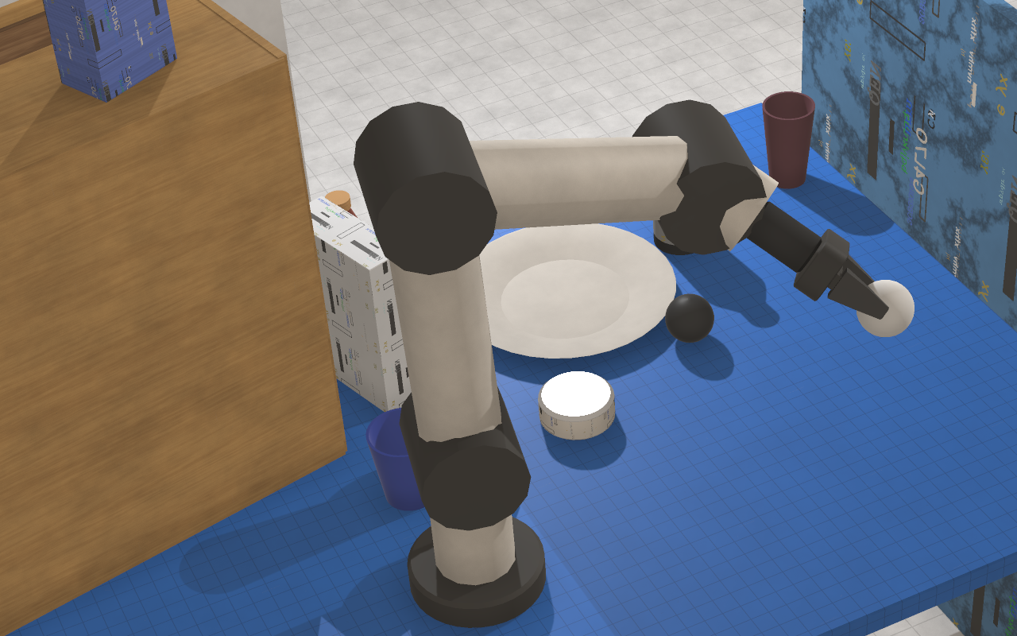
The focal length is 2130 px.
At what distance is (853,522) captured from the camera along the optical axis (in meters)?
2.233

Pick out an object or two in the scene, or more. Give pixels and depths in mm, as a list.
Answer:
- can [576, 405]: 2356 mm
- ball [690, 318]: 2446 mm

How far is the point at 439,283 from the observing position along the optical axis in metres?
1.912

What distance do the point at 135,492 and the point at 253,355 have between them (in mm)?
186

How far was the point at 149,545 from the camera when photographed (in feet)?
7.393

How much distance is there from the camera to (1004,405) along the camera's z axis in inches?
92.96

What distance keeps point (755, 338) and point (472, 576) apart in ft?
1.723

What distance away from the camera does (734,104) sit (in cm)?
408.8

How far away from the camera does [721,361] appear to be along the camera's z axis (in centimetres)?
245.3

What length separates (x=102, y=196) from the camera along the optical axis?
6.562 ft

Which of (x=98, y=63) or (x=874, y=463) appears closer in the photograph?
(x=98, y=63)

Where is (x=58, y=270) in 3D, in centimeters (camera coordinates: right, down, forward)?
(-42.4, -4.5, 201.0)

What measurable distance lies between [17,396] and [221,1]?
149.9 cm

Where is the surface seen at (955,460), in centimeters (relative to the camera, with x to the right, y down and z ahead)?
(48.1, 15.3, 229.6)

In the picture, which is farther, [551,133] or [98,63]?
[551,133]

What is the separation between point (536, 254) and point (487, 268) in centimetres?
6.7

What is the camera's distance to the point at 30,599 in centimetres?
218.6
